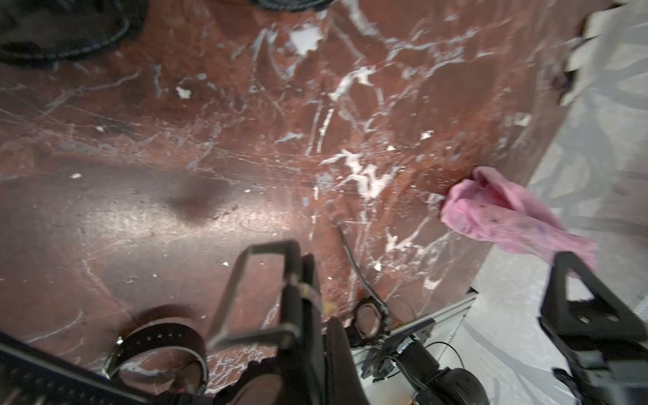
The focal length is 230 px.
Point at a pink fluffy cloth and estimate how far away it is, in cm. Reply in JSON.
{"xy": [491, 210], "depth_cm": 28.7}
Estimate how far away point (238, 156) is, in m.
0.15
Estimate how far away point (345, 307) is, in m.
0.29
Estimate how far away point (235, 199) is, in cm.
16.0
